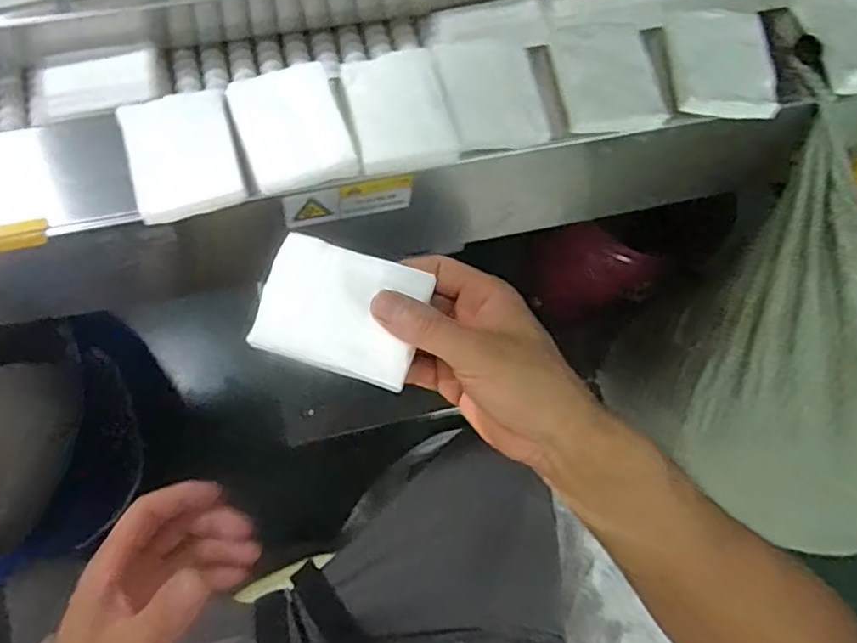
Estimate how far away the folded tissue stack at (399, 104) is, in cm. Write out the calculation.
Opposite edges: (390, 51), (420, 169)
Physical size ≈ 9.5 cm
Size in the image = √((420 − 390)² + (169 − 51)²) = 122 px
Focal length ≈ 600 px
Distance = focal length × physical size ÷ size in the image = 600 × 9.5 ÷ 122 = 46.7 cm
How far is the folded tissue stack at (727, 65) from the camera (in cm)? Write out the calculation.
Opposite edges: (668, 67), (774, 67)
Physical size ≈ 8.5 cm
Size in the image = 774 − 668 = 106 px
Distance = focal length × physical size ÷ size in the image = 600 × 8.5 ÷ 106 = 48.1 cm
